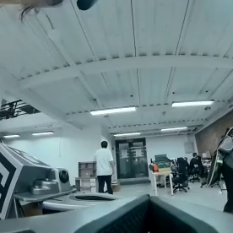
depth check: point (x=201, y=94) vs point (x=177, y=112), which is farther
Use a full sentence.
Between point (x=201, y=94) and point (x=177, y=112), the more distant from the lens is point (x=177, y=112).
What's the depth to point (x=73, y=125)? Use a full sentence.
The range from the camera to point (x=73, y=125) is 4.34 metres.
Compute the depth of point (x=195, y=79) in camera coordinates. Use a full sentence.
The range from the camera to point (x=195, y=79) is 2.32 metres.
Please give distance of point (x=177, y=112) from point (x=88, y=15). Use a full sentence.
The segment joining point (x=177, y=112) and point (x=88, y=15) has a length of 3.60 metres.
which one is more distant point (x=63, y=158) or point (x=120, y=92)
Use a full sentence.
In this photo, of point (x=63, y=158) and point (x=120, y=92), the more distant one is point (x=63, y=158).
